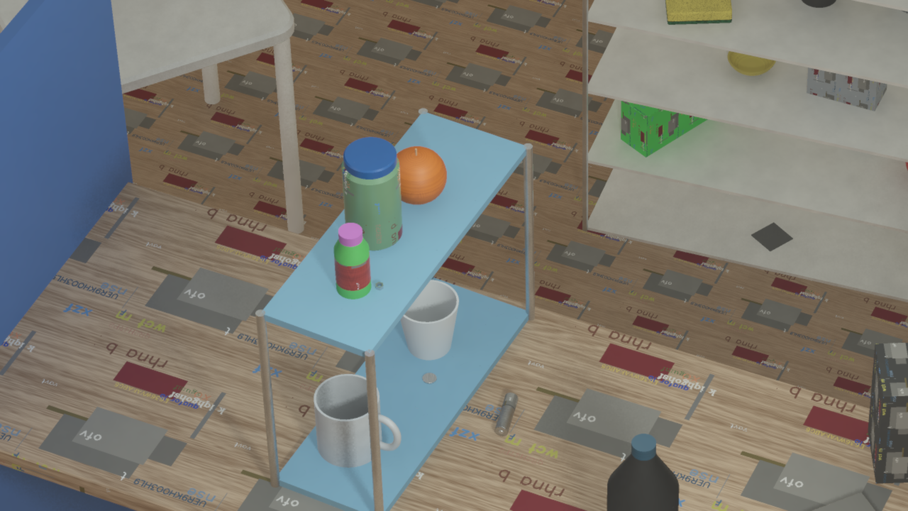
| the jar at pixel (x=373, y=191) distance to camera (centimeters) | 438 |
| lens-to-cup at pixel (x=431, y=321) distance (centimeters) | 468 |
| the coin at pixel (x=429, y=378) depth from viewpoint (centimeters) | 471 |
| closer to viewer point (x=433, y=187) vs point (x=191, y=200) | point (x=433, y=187) |
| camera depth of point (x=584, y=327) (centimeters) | 479 |
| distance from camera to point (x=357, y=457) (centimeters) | 459 |
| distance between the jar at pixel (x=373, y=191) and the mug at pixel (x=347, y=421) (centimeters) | 34 |
